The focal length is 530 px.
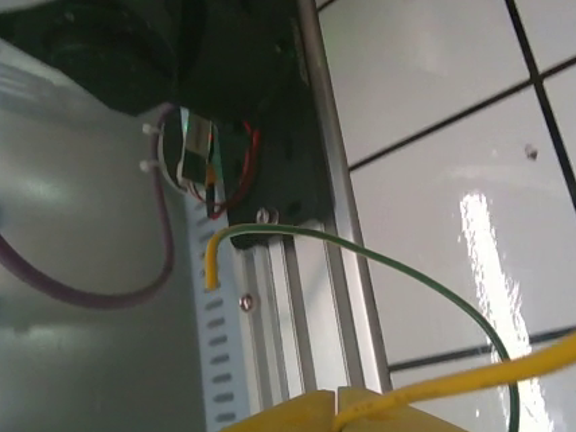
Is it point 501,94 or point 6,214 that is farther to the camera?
point 6,214

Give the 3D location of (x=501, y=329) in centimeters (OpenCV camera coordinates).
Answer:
(8.5, 4.5, 20.5)

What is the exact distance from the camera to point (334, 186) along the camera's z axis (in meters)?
0.274

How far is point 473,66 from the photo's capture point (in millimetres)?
230

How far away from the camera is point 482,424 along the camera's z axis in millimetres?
204

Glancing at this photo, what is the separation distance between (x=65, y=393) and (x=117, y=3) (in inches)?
13.61

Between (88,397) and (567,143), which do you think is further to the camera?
(88,397)

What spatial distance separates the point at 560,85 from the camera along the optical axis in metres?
0.202

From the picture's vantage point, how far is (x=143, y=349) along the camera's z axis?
37.3 centimetres

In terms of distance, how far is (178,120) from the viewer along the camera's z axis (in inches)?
14.44

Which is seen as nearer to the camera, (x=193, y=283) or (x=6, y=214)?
(x=193, y=283)

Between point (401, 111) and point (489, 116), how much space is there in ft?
0.147

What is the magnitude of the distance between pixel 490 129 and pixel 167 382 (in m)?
0.254

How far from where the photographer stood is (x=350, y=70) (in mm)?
279

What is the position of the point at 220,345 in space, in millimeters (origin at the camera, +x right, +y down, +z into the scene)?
(-40, 77, 319)

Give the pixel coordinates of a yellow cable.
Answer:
(568, 353)

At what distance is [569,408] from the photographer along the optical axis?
183 mm

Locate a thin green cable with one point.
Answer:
(434, 284)

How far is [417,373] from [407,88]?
0.133m
